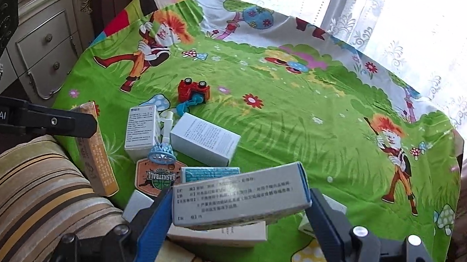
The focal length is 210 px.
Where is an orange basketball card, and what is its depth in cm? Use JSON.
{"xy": [158, 177], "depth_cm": 23.0}
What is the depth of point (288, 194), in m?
0.095
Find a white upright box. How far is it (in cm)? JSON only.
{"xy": [142, 132], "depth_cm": 23.5}
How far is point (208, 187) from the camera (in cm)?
10.5
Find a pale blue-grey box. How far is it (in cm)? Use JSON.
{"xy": [205, 139], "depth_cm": 25.1}
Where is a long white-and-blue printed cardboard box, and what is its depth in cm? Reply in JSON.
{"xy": [240, 198], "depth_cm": 9.9}
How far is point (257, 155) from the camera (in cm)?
29.4
